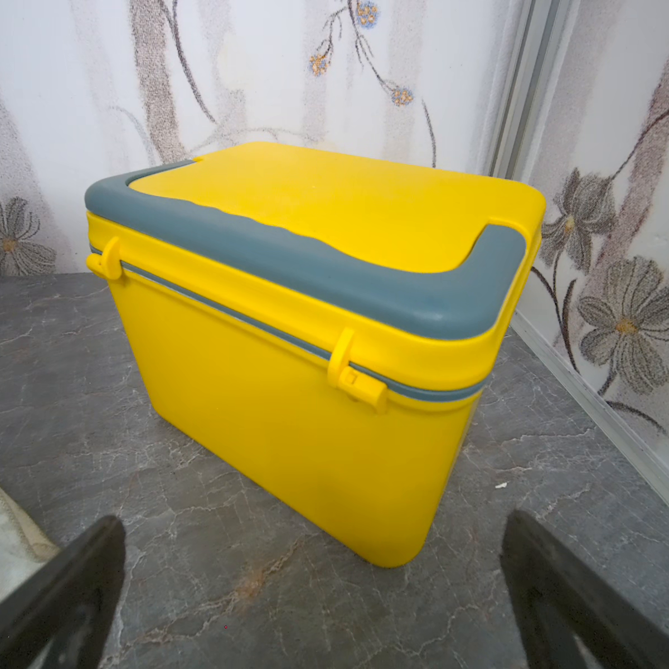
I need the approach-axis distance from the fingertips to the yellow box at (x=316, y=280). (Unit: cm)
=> about 6.5 cm
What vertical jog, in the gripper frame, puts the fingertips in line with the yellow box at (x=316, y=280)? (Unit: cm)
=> 4.1 cm up
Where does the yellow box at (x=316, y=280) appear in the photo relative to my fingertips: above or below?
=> above
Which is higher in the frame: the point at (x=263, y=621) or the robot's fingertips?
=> the robot's fingertips
